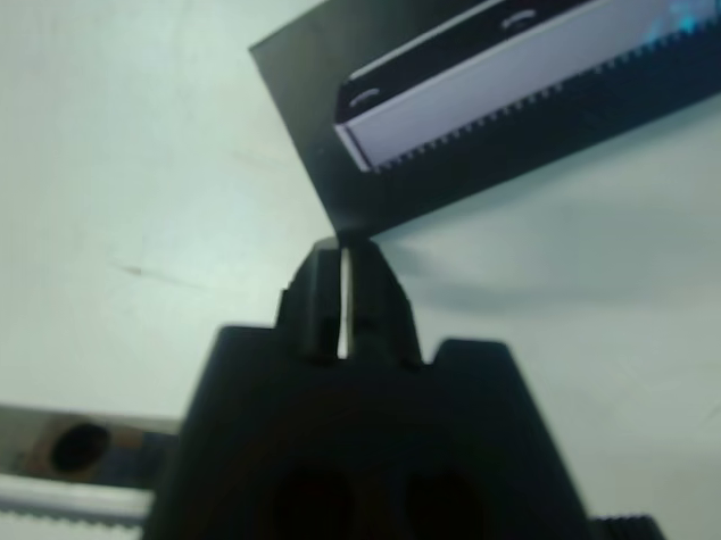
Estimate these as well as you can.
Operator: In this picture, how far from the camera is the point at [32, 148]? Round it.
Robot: Looks like 11 centimeters.
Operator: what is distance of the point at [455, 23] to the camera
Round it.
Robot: Its depth is about 9 centimeters.
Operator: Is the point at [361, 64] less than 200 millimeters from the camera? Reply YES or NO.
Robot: YES
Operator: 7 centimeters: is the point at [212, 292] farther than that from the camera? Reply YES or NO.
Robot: YES
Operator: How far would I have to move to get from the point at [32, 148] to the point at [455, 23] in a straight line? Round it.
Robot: Around 14 centimeters.
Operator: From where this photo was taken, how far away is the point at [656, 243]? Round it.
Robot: About 11 centimeters from the camera.
